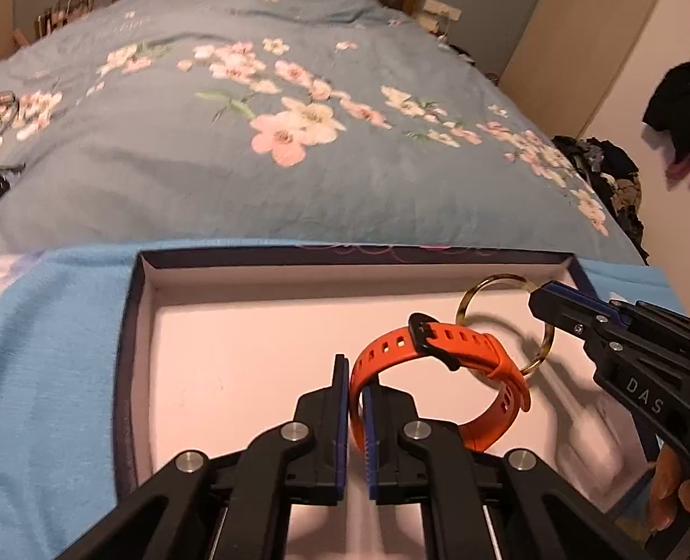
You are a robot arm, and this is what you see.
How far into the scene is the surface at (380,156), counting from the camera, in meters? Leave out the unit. 0.409
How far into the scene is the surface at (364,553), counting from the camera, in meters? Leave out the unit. 0.114
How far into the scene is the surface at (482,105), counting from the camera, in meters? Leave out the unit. 0.772
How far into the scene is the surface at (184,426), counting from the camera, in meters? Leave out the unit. 0.130
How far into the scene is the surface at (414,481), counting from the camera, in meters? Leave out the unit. 0.067
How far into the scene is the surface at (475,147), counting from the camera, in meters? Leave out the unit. 0.570
